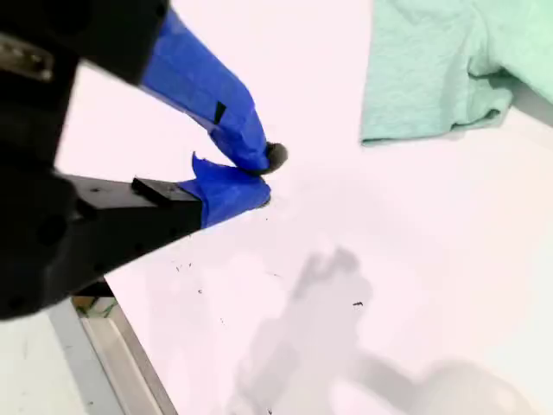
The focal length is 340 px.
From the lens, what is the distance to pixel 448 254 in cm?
13.9

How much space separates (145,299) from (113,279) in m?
0.052

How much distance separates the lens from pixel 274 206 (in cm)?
20.3

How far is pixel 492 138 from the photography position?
13.7cm

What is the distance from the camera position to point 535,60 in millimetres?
125

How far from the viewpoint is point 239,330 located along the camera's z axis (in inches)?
7.87

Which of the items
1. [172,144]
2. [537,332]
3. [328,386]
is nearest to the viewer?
[537,332]

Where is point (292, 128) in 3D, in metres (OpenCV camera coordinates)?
(0.008, -0.051, 0.205)

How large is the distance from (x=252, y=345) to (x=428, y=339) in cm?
9.6

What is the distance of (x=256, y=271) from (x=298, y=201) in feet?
0.157

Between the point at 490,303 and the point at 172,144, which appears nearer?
the point at 490,303

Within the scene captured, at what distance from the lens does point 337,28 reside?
195 mm

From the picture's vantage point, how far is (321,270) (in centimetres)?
17.4

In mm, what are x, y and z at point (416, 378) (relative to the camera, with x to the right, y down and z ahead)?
(55, 67, 136)

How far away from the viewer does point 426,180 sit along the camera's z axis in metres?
0.151

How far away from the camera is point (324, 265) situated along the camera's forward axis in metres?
0.174

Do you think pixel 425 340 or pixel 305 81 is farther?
pixel 305 81

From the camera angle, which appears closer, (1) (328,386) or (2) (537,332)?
(2) (537,332)

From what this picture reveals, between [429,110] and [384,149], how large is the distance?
26mm

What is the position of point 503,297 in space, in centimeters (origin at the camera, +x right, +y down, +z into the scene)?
(8.2, 3.1, 12.4)

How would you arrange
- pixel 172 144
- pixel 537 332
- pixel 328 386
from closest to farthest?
pixel 537 332 → pixel 328 386 → pixel 172 144

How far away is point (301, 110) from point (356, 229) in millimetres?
82

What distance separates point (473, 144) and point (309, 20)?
0.420 ft
